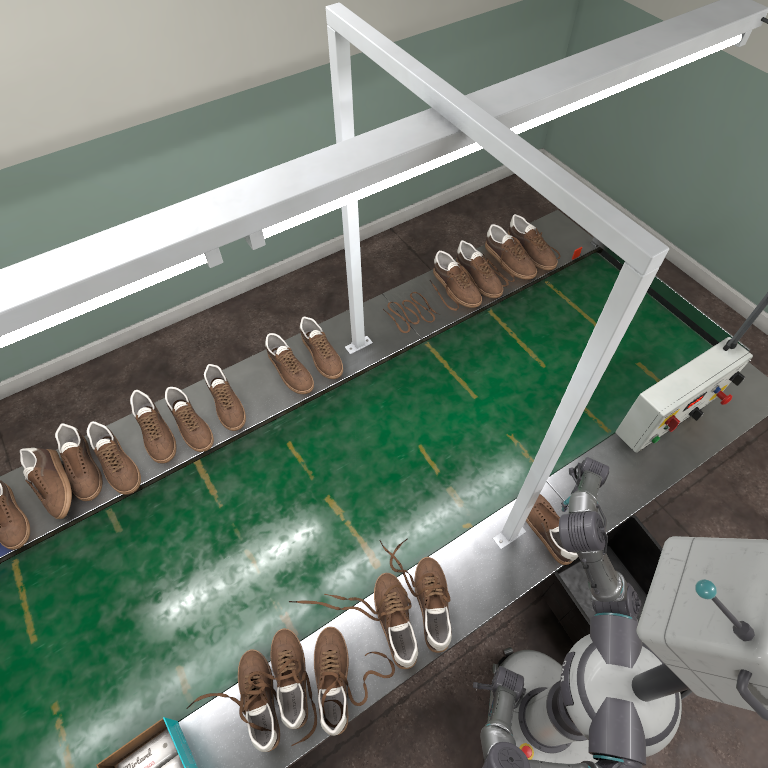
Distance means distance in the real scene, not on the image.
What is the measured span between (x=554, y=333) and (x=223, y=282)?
6.180 ft

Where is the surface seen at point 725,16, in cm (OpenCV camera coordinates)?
(74.2, -79.8, 125.9)

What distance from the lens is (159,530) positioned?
5.765 ft

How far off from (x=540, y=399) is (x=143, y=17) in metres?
1.990

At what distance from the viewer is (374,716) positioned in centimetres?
213.2

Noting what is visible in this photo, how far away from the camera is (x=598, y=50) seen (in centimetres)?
117.8

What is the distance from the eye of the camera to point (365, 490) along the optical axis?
5.998 ft

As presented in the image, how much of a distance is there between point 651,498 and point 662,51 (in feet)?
4.044

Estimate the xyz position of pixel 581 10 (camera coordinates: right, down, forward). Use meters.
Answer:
(1.096, -2.073, 3.219)

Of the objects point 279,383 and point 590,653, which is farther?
point 279,383

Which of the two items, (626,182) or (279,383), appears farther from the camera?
(626,182)

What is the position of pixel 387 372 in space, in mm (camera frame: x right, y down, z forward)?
(13, -41, 2087)

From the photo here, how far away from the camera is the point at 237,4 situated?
225.6 cm

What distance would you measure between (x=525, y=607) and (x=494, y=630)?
161 millimetres

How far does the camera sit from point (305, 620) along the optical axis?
1609mm

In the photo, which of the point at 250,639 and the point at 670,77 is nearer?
the point at 250,639

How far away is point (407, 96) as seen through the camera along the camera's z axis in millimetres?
3016

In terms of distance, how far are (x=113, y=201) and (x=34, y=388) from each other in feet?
3.624

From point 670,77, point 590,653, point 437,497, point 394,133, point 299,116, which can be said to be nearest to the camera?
point 394,133

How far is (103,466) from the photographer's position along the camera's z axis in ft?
5.927

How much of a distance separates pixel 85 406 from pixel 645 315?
2.616 meters

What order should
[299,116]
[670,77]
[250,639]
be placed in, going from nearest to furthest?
1. [250,639]
2. [299,116]
3. [670,77]

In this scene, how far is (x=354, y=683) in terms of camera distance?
4.963ft
